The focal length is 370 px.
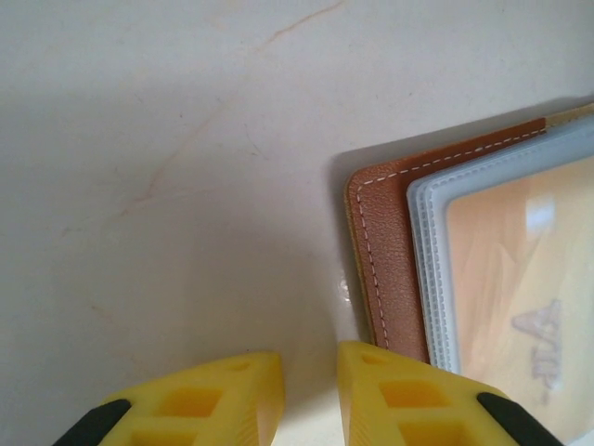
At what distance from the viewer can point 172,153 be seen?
0.069 m

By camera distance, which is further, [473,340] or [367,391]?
[473,340]

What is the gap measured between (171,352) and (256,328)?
19 millimetres

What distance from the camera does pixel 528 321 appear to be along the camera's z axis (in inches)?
4.14

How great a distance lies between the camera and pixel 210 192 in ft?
0.240

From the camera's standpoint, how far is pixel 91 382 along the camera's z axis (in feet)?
0.245

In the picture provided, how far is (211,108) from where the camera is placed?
2.75 inches

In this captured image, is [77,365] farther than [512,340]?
No

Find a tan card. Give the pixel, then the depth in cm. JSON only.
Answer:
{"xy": [506, 279], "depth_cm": 9.9}

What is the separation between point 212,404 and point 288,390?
24 millimetres

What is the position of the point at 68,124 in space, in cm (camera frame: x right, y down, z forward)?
(-4.0, -1.7, 6.3)

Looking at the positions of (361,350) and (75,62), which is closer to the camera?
(75,62)

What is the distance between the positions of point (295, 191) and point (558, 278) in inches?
3.29

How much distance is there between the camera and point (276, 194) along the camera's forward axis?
0.077 meters

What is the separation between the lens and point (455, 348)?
98 mm

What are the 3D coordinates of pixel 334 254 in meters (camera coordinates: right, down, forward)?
(0.009, 0.007, 0.084)

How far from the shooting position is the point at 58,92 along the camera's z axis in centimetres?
6.2

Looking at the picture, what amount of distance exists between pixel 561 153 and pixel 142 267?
0.340 ft
